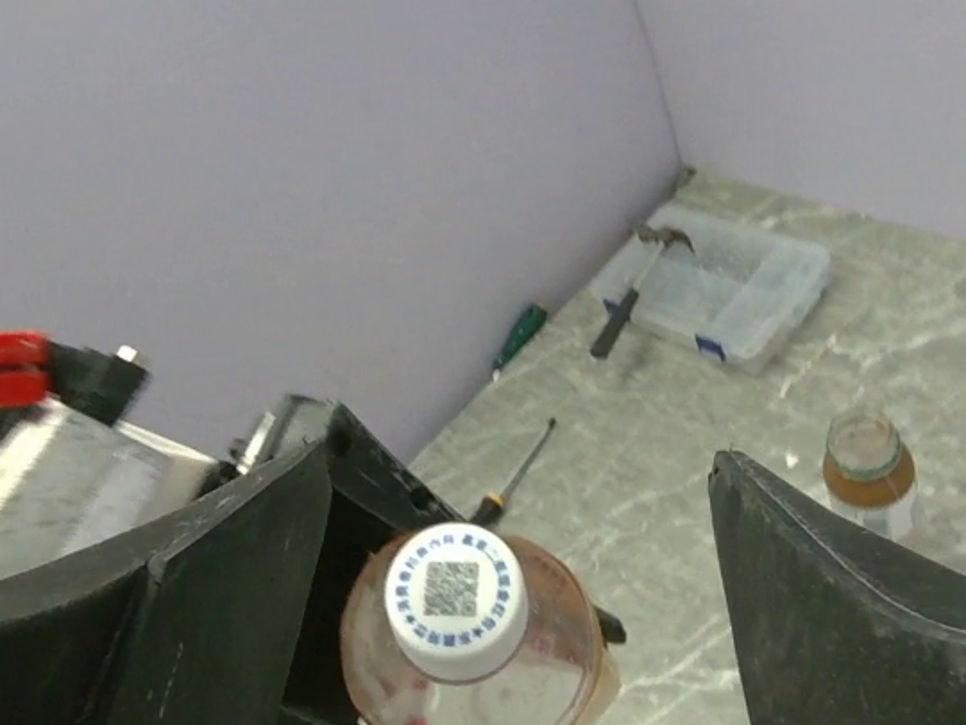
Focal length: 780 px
Prompt: If a cover slid in from the right edge of the image, would the white cap at (455, 588) be hidden after or before the bottle at (870, 466)?
Response: After.

Prompt: If you stuck a marker halfway between the bottle at (870, 466) and the white cap at (455, 588), which side of the marker would the bottle at (870, 466) be on, left or right?
Response: Right.

